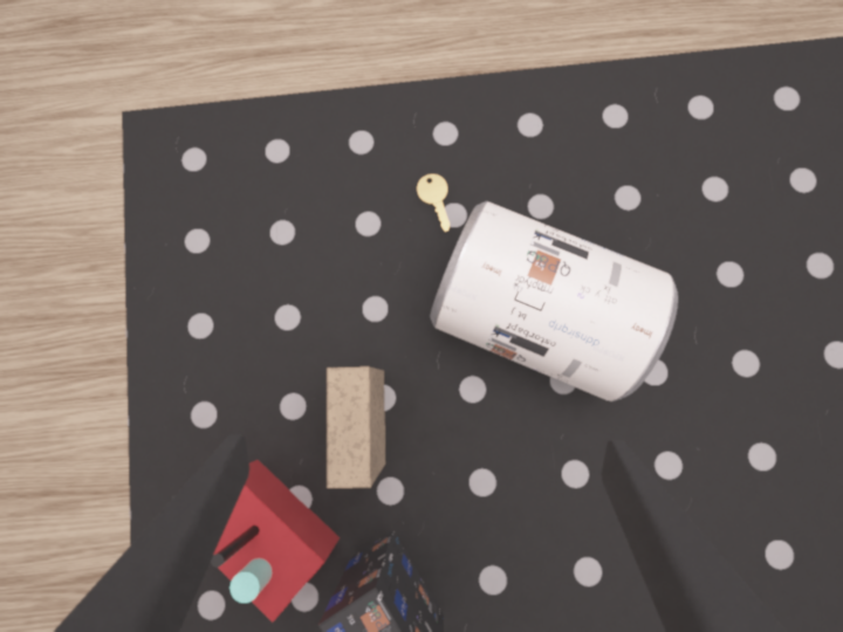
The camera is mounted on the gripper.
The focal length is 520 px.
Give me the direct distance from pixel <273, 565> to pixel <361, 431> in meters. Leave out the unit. 0.091
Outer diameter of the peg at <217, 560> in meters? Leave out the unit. 0.006
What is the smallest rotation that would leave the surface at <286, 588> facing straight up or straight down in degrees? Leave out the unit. 0
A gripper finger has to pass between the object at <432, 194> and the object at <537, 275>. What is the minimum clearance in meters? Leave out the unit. 0.016
